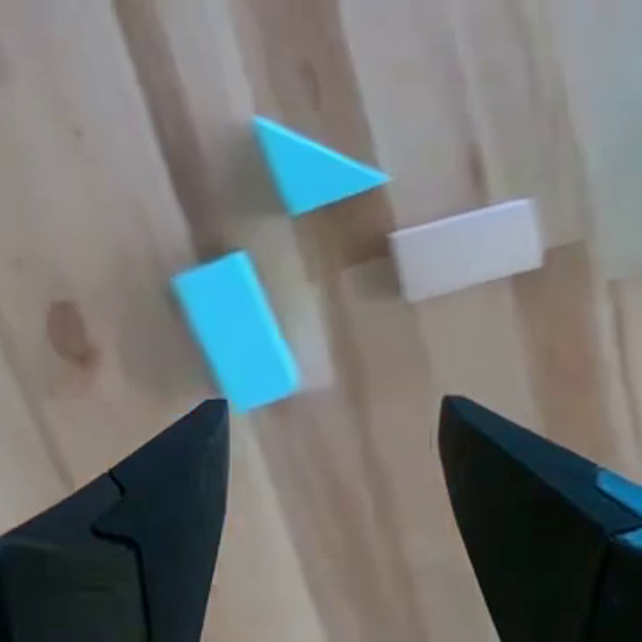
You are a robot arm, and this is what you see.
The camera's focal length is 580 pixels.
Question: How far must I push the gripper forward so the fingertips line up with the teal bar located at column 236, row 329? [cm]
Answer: 11.7

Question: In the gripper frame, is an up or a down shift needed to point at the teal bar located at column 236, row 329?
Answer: down

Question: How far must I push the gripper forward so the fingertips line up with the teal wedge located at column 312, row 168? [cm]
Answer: 13.0

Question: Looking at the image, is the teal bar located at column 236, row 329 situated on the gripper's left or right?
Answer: left

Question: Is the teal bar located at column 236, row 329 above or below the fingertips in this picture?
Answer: above

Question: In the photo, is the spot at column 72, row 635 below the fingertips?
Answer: yes

